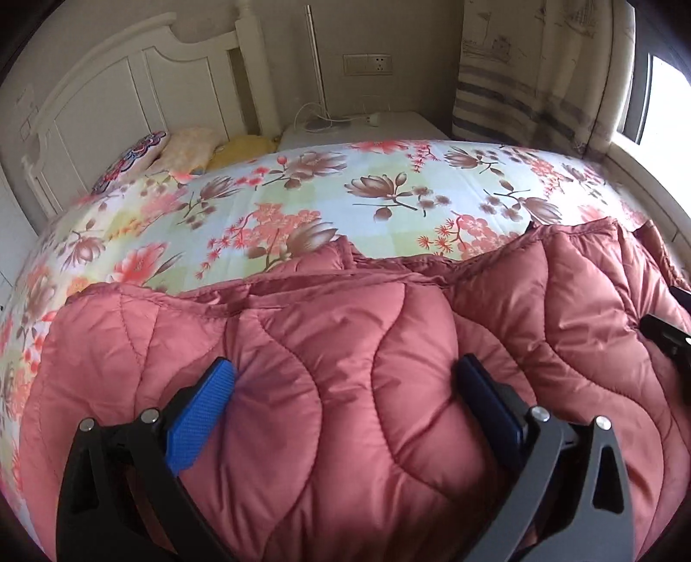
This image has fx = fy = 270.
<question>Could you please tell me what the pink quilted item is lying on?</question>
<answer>The floral bedding</answer>
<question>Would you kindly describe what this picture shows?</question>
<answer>A pink quilted item lies on a bed with floral bedding, with black gripper parts in the foreground and a white headboard, a curtain and a window behind.</answer>
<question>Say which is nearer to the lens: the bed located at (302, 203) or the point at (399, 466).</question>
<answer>The point at (399, 466).</answer>
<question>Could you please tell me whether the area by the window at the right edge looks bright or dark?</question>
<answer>Very bright</answer>
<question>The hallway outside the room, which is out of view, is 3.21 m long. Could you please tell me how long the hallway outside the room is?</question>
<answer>The hallway is 3.21 m long.</answer>
